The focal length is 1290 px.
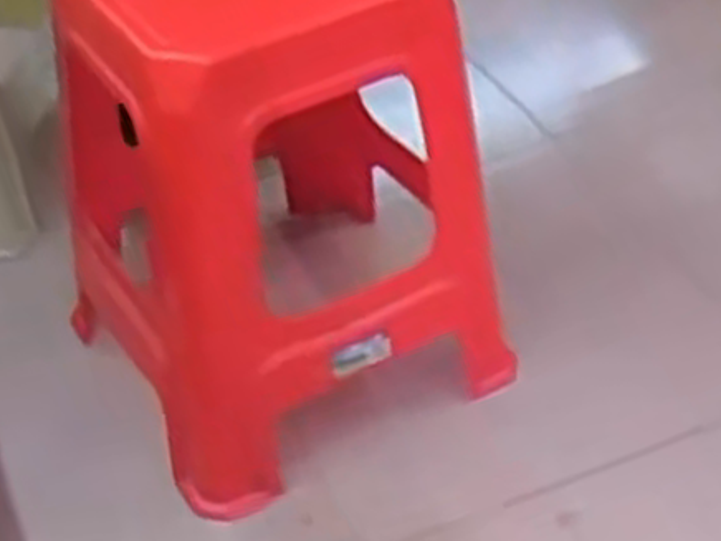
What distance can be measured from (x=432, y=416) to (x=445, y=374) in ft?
0.173

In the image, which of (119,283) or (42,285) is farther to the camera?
(42,285)

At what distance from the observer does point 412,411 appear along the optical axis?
4.313ft

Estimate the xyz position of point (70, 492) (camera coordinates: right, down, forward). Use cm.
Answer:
(-31.1, 23.8, 137.6)

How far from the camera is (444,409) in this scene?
136.7cm

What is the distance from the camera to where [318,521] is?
1.227m

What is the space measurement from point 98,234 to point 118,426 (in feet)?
0.732

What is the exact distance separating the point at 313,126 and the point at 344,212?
0.171 meters

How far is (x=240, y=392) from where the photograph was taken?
4.042ft

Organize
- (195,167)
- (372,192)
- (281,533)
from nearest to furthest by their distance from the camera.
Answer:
(195,167)
(281,533)
(372,192)

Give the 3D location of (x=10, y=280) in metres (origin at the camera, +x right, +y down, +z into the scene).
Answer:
(-0.413, 0.012, 1.498)

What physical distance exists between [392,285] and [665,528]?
34.0cm

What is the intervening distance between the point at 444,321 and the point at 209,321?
0.236 metres

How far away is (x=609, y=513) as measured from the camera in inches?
49.52

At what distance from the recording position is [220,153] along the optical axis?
1103mm

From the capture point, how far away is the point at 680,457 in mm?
1281

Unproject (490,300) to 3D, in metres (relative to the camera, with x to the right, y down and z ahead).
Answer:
(0.131, 0.030, 1.315)

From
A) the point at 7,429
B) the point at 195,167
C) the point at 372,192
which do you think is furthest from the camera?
the point at 372,192

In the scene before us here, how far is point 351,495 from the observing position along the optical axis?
4.115ft

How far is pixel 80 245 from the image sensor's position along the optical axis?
4.621 feet

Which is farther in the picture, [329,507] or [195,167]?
[329,507]

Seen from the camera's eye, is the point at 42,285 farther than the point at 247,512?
Yes

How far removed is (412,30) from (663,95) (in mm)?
643
